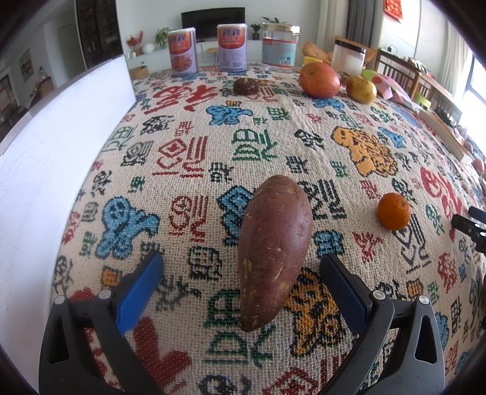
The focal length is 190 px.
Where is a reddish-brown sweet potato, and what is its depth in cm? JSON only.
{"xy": [275, 249], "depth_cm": 7.9}
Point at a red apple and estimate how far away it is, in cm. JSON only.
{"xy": [319, 80], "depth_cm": 22.3}
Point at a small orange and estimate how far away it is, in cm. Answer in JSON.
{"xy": [394, 210], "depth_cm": 10.9}
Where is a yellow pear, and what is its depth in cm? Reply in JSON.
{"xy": [361, 90], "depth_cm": 25.4}
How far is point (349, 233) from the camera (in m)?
0.121
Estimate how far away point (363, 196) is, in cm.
14.3
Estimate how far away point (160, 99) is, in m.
0.264
